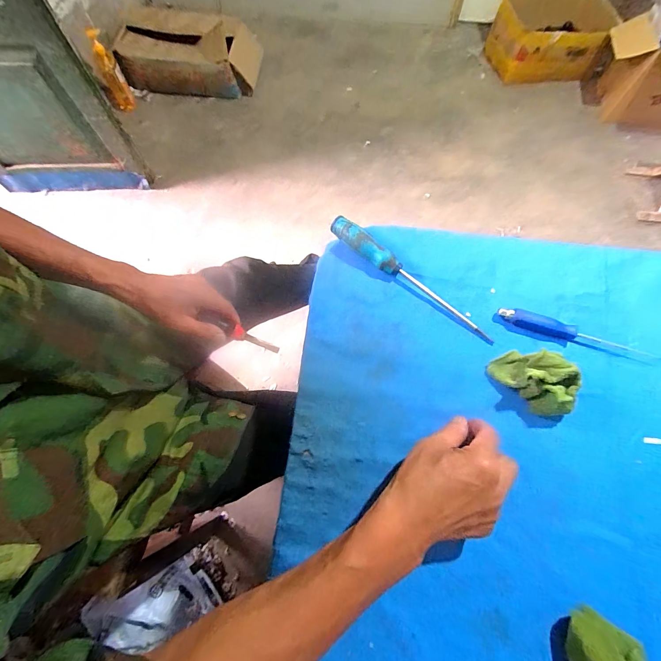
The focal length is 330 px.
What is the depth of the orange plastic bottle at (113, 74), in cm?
134.2
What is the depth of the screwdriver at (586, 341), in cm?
40.6
